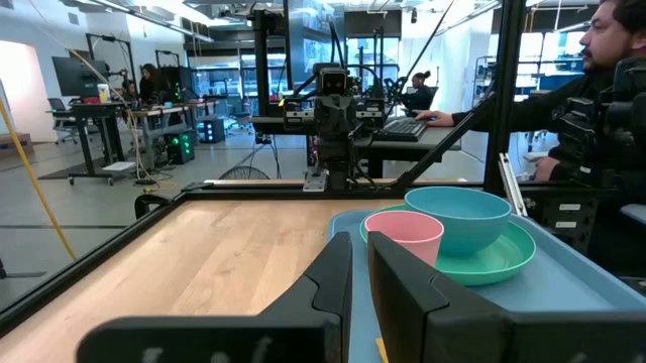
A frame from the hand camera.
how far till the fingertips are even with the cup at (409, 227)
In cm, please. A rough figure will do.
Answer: 25
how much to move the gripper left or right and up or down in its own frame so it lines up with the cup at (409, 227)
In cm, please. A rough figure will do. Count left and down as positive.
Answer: [-9, 12]
